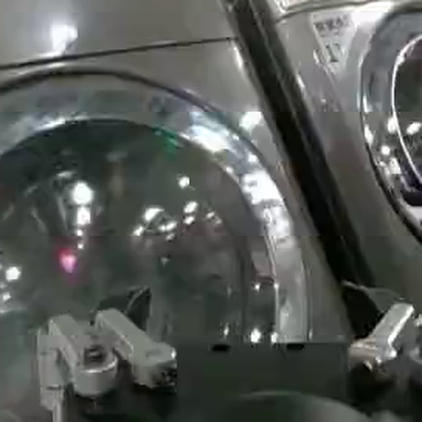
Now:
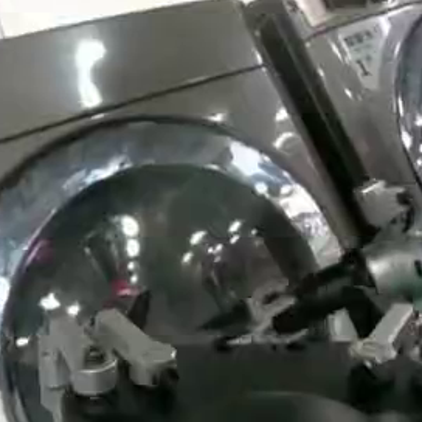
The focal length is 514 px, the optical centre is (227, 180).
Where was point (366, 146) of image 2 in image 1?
[330, 135]
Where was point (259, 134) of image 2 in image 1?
[224, 107]
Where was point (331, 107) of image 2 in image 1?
[297, 91]
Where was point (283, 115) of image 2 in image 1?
[249, 92]
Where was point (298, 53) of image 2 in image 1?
[269, 33]
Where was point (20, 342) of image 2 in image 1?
out of view
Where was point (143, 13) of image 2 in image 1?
out of view
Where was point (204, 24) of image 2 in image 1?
out of view
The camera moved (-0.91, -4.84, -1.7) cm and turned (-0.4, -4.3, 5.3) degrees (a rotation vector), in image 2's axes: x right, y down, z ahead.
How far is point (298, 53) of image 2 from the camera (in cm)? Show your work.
Match in image 1: (269, 33)
Lens distortion: small
Without the rotation = (269, 33) rotated by (0.4, 4.3, -5.3) degrees = (294, 23)
Shift in y = 23 - 53 = -30 px
Pixels from centre = 23 - 180 = -157 px
Depth = (focal length * move down - pixels from centre * move ahead) / shift = (514 * (-4.84) - (-157) * (-1.7)) / (-30) = (-2487.76 - 266.9) / (-30) = -2754.66 / (-30) = 91.8 cm
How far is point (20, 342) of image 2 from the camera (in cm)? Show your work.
Match in image 1: out of view, so can't triangulate
Estimated depth ≈ 57.6 cm
